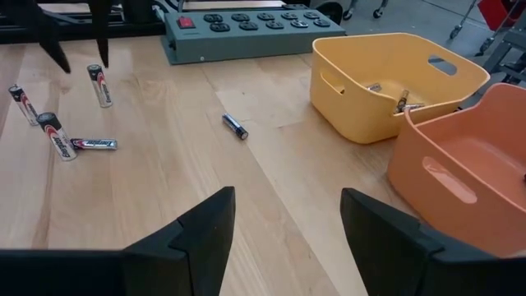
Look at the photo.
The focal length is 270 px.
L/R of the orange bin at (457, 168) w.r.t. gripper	Right.
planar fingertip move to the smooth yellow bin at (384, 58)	Right: 0.173 meters, up: 0.042 meters.
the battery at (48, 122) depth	0.223 meters.
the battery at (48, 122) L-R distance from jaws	Left: 0.194 meters.
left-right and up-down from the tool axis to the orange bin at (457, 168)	Right: 0.132 meters, down: 0.027 meters.
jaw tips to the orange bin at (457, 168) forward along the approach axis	0.082 meters.
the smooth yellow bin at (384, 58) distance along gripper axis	0.337 meters.
